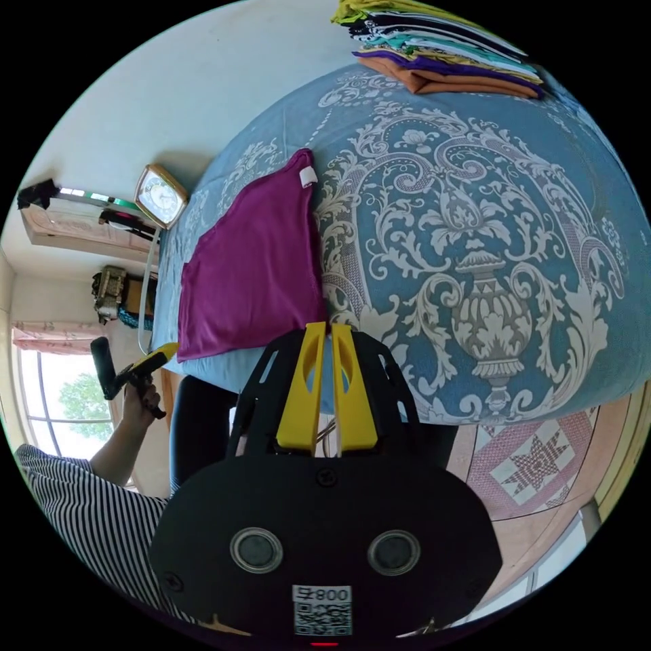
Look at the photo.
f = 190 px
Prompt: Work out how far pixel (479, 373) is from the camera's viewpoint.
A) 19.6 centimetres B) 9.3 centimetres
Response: A

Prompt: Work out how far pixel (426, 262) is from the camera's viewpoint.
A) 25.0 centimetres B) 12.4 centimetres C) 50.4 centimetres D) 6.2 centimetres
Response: A

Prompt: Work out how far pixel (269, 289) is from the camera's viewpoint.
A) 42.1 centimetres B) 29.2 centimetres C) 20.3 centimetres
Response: A

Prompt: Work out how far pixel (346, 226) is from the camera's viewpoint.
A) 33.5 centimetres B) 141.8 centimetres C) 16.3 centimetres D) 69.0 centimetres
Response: A

